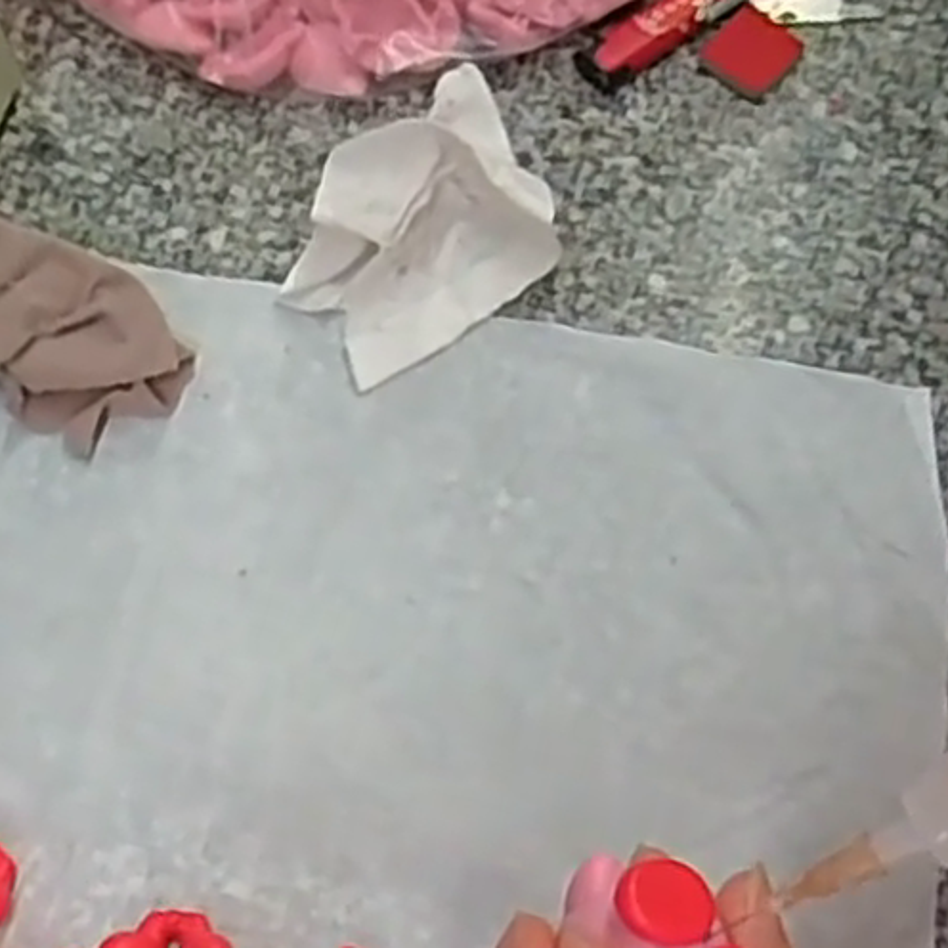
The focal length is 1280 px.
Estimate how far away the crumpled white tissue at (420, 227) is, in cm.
40.7
